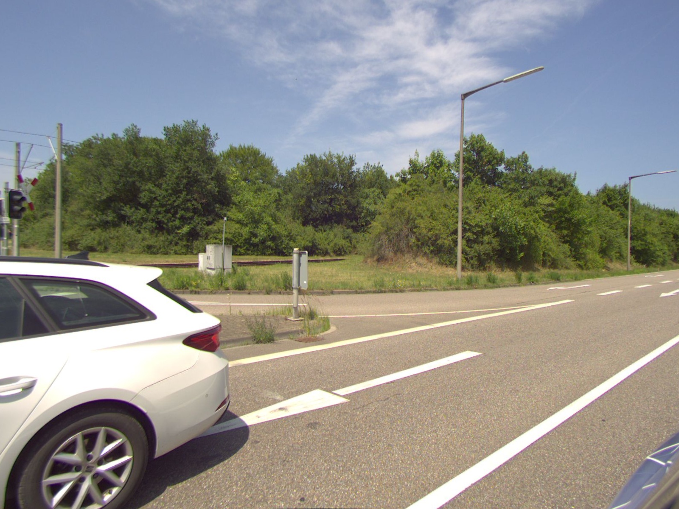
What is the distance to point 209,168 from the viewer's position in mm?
44356

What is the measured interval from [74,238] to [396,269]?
97.9 ft

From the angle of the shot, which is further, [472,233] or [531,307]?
[472,233]

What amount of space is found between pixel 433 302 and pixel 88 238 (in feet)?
117

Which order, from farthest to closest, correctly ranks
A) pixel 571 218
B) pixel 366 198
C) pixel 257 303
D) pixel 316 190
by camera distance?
1. pixel 366 198
2. pixel 316 190
3. pixel 571 218
4. pixel 257 303

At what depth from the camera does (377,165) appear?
62325 mm

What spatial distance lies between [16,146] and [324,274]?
2152 centimetres

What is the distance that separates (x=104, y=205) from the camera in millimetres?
40470

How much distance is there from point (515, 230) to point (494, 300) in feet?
50.1

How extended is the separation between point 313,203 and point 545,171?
1074 inches

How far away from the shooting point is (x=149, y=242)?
125 ft

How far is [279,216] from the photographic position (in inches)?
2175

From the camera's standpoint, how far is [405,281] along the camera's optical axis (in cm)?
1869

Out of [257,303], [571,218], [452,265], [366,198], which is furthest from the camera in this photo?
[366,198]

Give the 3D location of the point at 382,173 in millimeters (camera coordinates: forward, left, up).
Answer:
(65094, -6620, 11997)

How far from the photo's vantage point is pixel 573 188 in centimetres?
3887

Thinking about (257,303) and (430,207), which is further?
(430,207)

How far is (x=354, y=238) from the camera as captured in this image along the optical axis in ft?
173

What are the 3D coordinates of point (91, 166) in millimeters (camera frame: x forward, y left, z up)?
(41425, 25010, 8584)

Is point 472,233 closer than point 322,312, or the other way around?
point 322,312

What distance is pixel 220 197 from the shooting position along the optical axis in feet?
145

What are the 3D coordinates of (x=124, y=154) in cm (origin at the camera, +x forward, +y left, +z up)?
(4218, 2205, 990)

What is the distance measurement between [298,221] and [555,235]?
85.3ft
